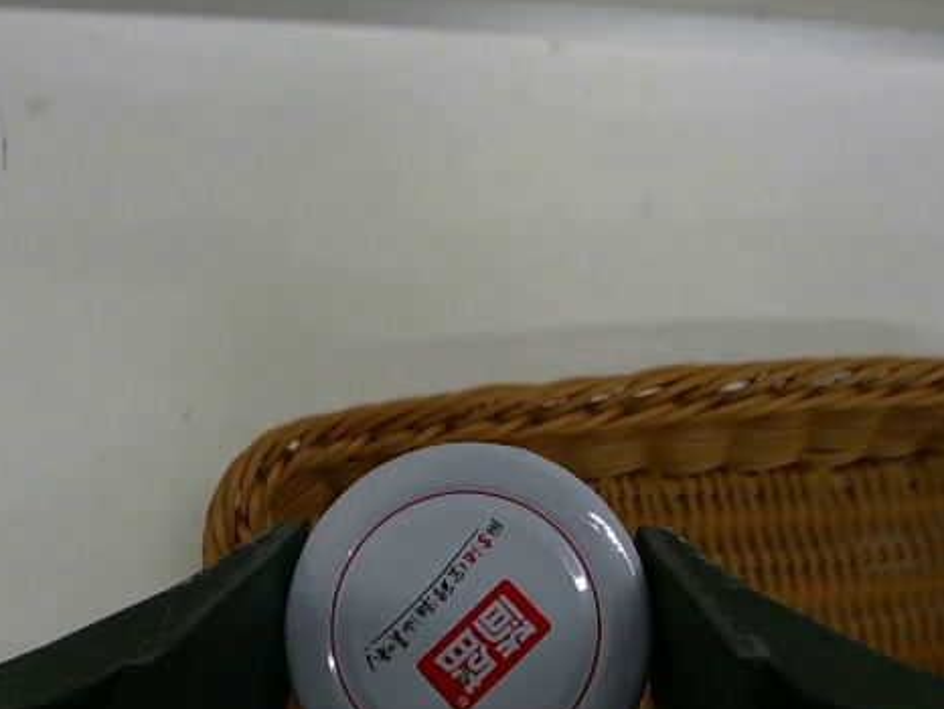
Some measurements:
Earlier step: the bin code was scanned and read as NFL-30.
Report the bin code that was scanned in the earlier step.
The scanned bin code was NFL-30.
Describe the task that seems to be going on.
Picking or placing a gripped item at a basket
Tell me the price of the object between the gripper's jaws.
Can't tell from the photo
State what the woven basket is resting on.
A white surface
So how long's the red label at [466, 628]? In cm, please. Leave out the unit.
1.8
